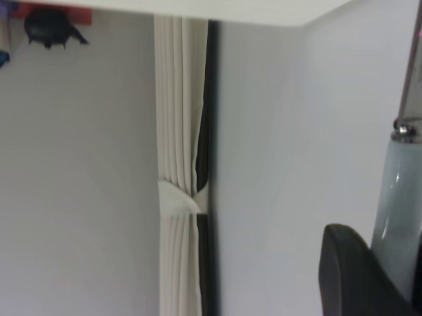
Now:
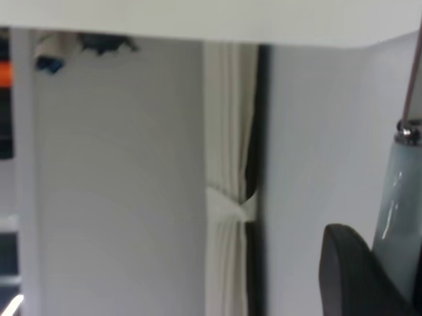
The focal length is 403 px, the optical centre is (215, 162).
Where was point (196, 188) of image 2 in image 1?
[148, 185]
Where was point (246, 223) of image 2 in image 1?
[198, 216]
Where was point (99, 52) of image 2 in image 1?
[47, 46]
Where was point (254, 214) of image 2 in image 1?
[206, 207]
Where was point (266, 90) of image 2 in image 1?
[215, 83]
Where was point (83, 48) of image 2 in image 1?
[29, 41]
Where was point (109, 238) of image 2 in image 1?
[57, 238]
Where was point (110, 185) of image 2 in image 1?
[58, 183]
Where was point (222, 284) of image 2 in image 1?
[175, 278]
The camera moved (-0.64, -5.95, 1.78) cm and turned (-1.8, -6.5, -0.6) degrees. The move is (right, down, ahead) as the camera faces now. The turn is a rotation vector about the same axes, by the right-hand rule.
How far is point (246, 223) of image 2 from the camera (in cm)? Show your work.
Same point in image 1: (198, 216)
Lens distortion: small
With the camera's turn undone = (198, 216) rotated by (1.8, 6.5, 0.6) degrees = (243, 203)
Parallax in y = 203 - 223 = -20 px
Pixels from centre = 203 - 162 = 41 px
Depth = (focal length * move down - pixels from centre * move ahead) / parallax = (403 * (-5.95) - 41 * 1.78) / (-20) = (-2397.85 - 72.98) / (-20) = -2470.83 / (-20) = 123.5 cm
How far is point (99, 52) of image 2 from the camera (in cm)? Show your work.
Same point in image 1: (47, 46)
Lens distortion: small
With the camera's turn undone = (47, 46) rotated by (1.8, 6.5, 0.6) degrees = (98, 36)
Parallax in y = 36 - 52 = -16 px
Pixels from centre = 36 - 162 = -126 px
Depth = (focal length * move down - pixels from centre * move ahead) / parallax = (403 * (-5.95) - (-126) * 1.78) / (-16) = (-2397.85 - (-224.28)) / (-16) = -2173.57 / (-16) = 135.8 cm
